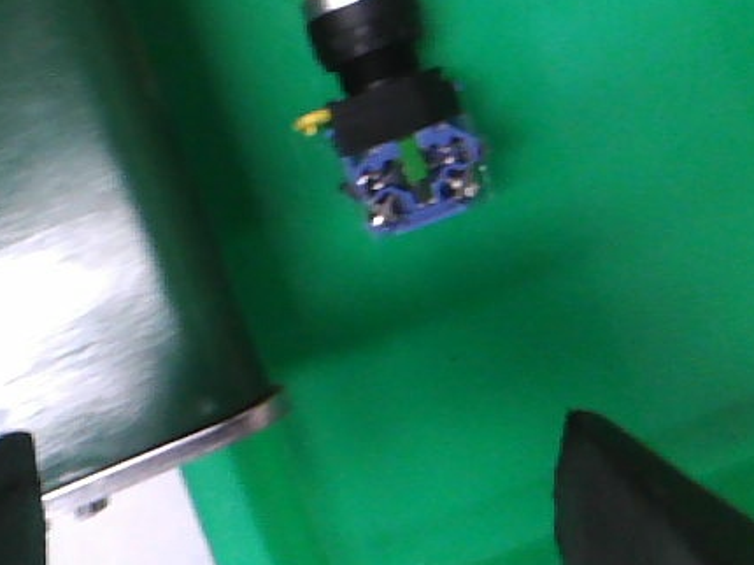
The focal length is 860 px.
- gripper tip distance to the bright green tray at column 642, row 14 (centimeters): 18.9
